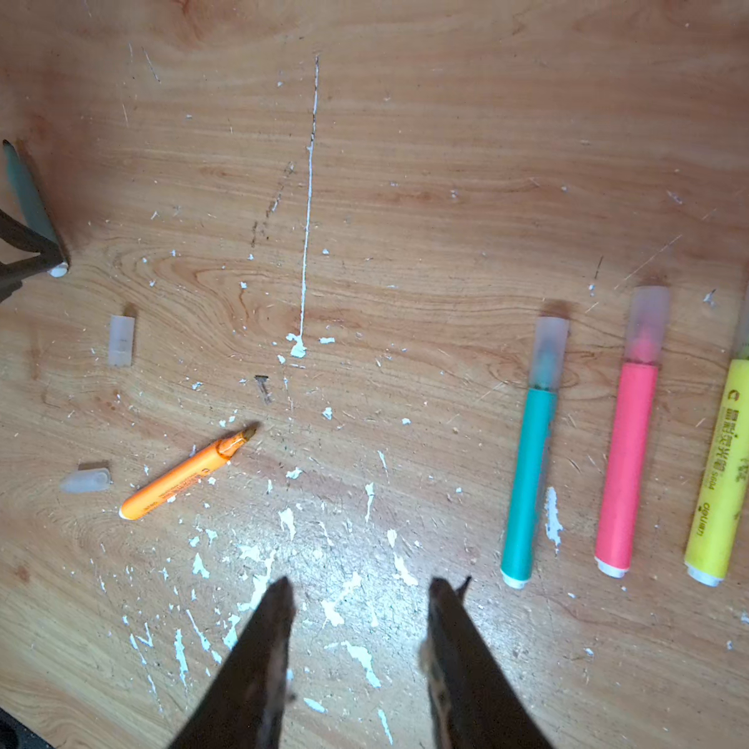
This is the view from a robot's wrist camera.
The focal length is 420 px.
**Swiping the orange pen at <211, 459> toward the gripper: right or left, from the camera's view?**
Right

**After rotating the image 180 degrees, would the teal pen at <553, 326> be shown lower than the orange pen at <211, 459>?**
Yes

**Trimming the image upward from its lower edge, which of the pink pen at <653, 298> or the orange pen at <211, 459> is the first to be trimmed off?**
The orange pen

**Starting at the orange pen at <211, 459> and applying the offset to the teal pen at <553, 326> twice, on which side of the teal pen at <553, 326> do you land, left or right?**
Right

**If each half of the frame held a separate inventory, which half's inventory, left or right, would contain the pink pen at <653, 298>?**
Right

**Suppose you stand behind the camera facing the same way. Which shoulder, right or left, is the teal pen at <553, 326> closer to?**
Right

